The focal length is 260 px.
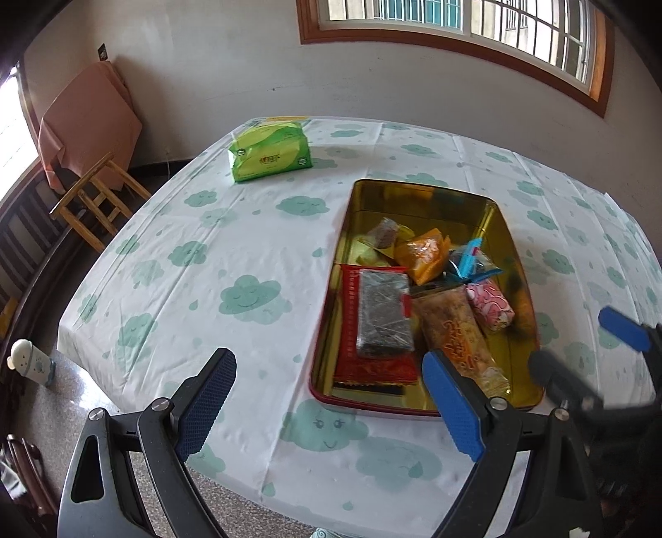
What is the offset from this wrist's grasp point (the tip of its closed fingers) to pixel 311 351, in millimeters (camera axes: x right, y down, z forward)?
(-16, 25, 83)

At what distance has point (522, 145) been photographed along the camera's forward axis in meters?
0.837

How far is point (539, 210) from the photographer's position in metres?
0.314

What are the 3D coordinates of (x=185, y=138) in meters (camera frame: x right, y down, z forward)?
(-1.054, -1.047, 1.427)

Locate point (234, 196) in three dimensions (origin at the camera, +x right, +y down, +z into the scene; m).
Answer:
(-0.147, -0.132, 0.361)

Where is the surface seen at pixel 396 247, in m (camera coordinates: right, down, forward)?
(0.069, -0.035, 0.257)

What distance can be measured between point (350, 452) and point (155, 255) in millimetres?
344

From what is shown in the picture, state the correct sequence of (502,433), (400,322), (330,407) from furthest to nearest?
1. (330,407)
2. (400,322)
3. (502,433)

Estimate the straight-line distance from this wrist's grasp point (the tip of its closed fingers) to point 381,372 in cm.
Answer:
6.5

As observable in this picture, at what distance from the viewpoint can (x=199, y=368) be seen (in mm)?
207

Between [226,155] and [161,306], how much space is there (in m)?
0.366

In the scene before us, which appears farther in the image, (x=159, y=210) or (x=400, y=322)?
(x=159, y=210)

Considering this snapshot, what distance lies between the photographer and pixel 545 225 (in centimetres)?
29.2

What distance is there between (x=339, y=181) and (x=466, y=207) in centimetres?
18.7

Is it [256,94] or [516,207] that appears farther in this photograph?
[256,94]

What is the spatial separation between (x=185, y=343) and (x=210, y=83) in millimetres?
1613

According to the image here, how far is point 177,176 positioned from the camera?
1.455ft

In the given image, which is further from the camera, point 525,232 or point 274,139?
point 274,139

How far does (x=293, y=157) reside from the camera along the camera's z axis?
36.8cm

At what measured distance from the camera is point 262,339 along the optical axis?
0.731 ft

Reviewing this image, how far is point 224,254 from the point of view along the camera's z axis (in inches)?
11.39

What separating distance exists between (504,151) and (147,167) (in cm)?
252.6

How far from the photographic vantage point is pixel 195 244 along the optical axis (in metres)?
0.306

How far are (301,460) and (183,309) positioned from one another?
19.5 cm

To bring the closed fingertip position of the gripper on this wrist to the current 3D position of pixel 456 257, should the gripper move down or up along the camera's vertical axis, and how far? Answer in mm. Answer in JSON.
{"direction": "up", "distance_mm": 57}

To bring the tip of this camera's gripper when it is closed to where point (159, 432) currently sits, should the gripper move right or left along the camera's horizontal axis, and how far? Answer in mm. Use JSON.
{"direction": "left", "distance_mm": 51}

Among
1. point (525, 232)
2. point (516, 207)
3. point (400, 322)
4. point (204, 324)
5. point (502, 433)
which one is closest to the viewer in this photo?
point (502, 433)
